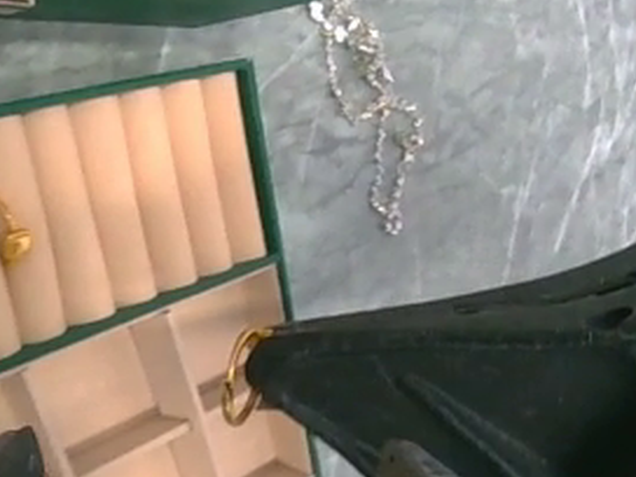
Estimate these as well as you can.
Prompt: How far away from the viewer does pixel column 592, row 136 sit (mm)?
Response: 532 millimetres.

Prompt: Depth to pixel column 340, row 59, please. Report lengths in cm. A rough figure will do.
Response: 37 centimetres.

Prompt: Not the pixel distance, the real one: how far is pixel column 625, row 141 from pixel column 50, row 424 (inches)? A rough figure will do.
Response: 16 inches.

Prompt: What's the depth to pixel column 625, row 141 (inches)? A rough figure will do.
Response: 22 inches.

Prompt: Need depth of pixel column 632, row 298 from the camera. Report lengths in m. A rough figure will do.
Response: 0.18 metres.

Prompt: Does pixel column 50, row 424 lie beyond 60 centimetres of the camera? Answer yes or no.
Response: No.

